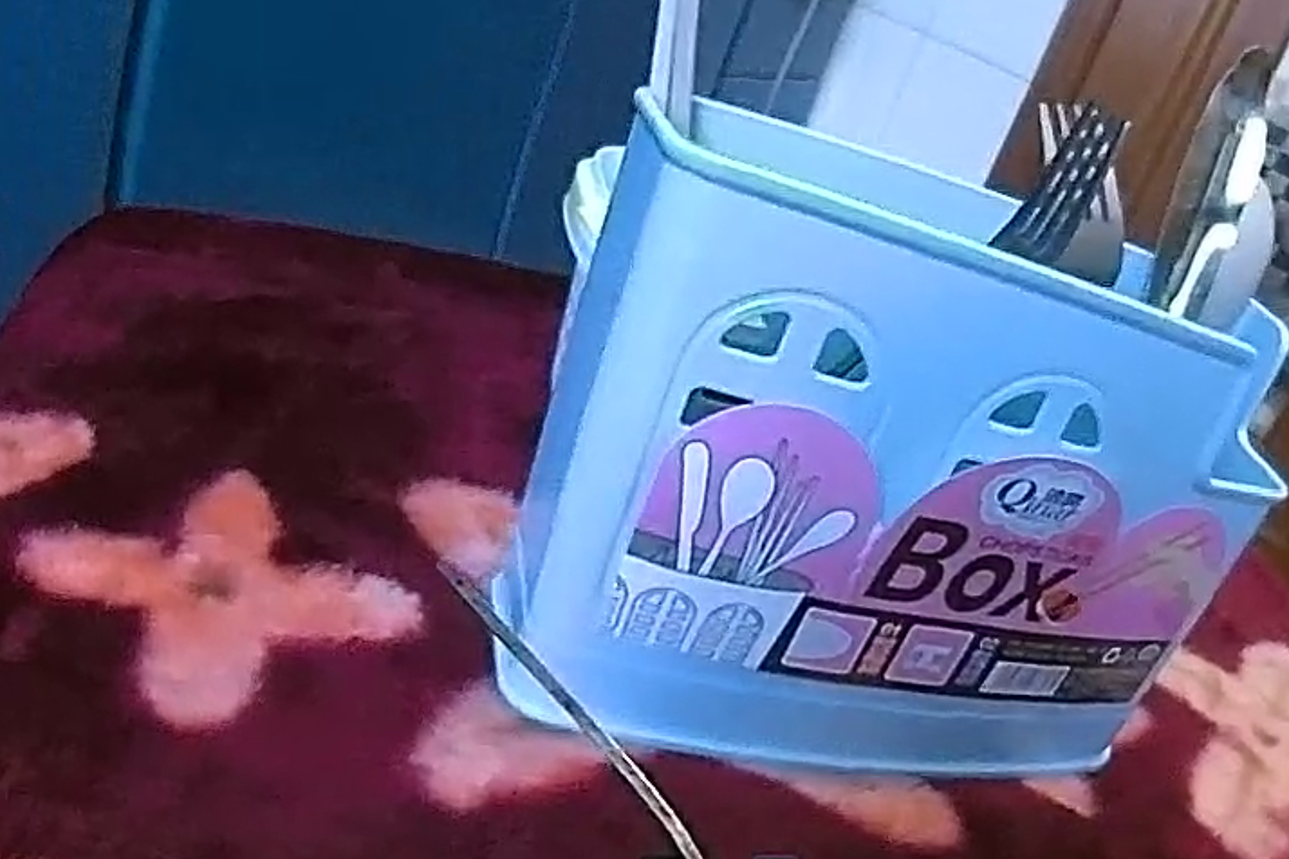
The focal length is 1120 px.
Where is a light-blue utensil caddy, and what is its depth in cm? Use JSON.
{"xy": [804, 343], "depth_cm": 21.6}
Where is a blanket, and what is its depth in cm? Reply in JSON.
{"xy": [121, 816], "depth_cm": 18.9}
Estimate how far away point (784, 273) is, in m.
0.207
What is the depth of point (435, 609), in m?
0.284
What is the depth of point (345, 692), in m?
0.247
